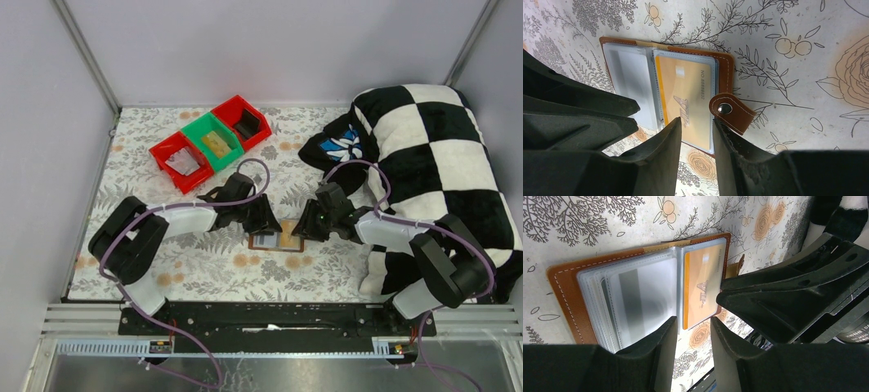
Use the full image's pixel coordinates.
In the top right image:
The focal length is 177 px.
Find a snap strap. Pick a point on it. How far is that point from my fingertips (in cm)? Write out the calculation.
Where the fingertips would meet: at (696, 121), depth ≈ 14.9 cm
Snap strap: at (732, 113), depth ≈ 13.4 cm
Ahead = object depth − fingertip depth = 13.4 − 14.9 = -1.5 cm
Right of the fingertips ≈ 2.7 cm
Down from the fingertips ≈ -0.8 cm
Straight-line distance = √(ahead² + right² + down²) = √((-1.5)² + 2.7² + (-0.8)²) = 3.2 cm
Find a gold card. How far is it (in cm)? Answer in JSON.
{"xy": [686, 98], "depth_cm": 15.4}
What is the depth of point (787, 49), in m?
0.103
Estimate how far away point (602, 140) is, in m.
0.144
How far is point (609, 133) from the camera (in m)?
0.143
